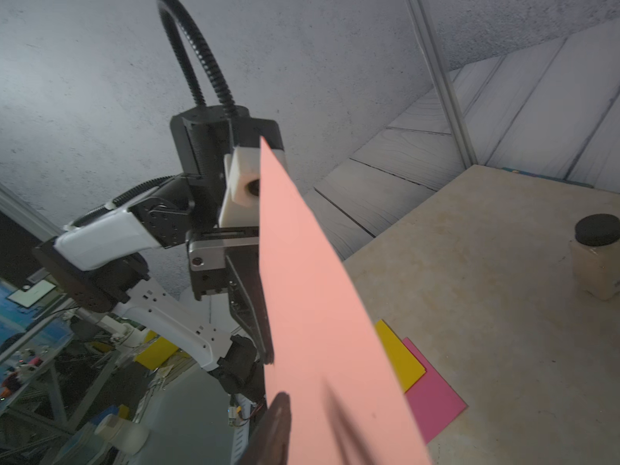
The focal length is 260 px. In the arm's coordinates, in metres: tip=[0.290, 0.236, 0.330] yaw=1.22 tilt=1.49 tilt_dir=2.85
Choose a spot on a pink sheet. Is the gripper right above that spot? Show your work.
Pink sheet: pixel (436, 404)
Going straight down, the gripper lands: below the image
Error right in the image ≈ -0.031 m
Error up in the image ≈ 0.152 m
Image right, in the arm's axes = (cos(yaw), sin(yaw)) = (cos(1.22), sin(1.22)) = (0.344, 0.939)
Image up, in the arm's axes = (-sin(yaw), cos(yaw)) = (-0.939, 0.344)
Move = error right · image right + error up · image up = -0.031 · (0.344, 0.939) + 0.152 · (-0.939, 0.344) = (-0.153, 0.023) m
New position = tip + move = (0.290, 0.236) + (-0.153, 0.023) = (0.137, 0.259) m
Length of the move = √((-0.153)² + 0.023²) = 0.155 m
Lined up (within 0.02 m)? 0.155 ≥ 0.02, so no
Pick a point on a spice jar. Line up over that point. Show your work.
Spice jar: pixel (599, 246)
Going straight down, the gripper lands: below the image
Error right in the image ≈ 0.227 m
Error up in the image ≈ 0.215 m
Image right, in the arm's axes = (cos(yaw), sin(yaw)) = (cos(1.22), sin(1.22)) = (0.344, 0.939)
Image up, in the arm's axes = (-sin(yaw), cos(yaw)) = (-0.939, 0.344)
Move = error right · image right + error up · image up = 0.227 · (0.344, 0.939) + 0.215 · (-0.939, 0.344) = (-0.124, 0.287) m
New position = tip + move = (0.290, 0.236) + (-0.124, 0.287) = (0.166, 0.523) m
Length of the move = √((-0.124)² + 0.287²) = 0.313 m
Lined up before moving (within 0.02 m)? 0.313 ≥ 0.02, so no
